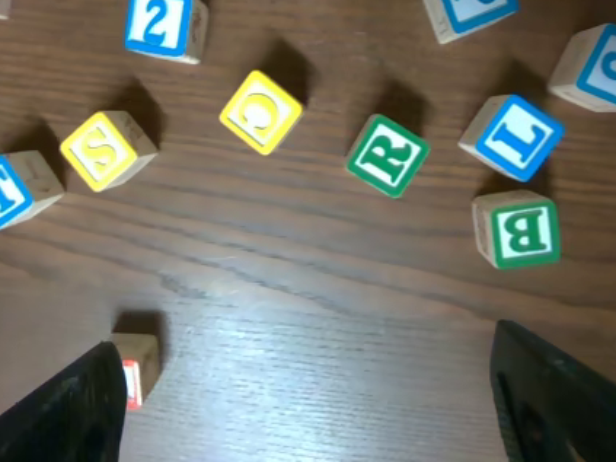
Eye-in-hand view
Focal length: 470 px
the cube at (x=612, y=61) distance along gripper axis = 0.141 m
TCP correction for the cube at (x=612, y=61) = right: 0.139 m, then up: 0.040 m
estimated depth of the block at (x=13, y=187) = 0.240 m
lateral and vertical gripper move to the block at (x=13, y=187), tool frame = left: 0.143 m, then down: 0.024 m
